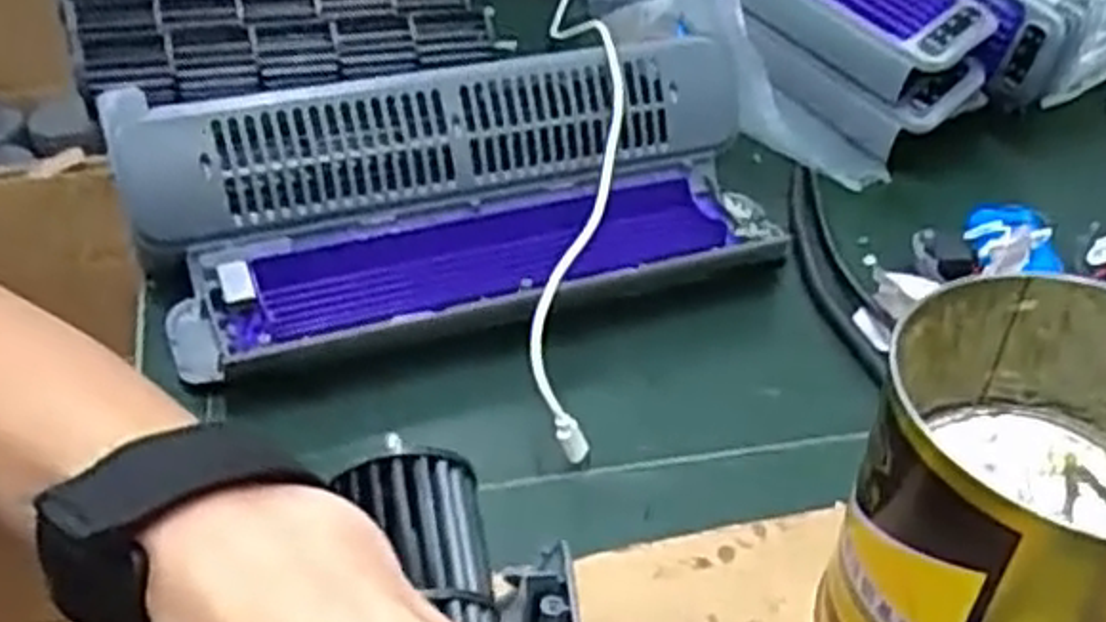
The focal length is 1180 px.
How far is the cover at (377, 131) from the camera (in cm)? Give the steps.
Opposite edges: (112, 175), (735, 115)
Real size ≈ 30.6 cm
Size in the image = √((735 - 112)² + (175 - 115)²) = 626 px
Depth = focal length × real size / size in the image = 1180 × 30.6 / 626 = 57.7 cm
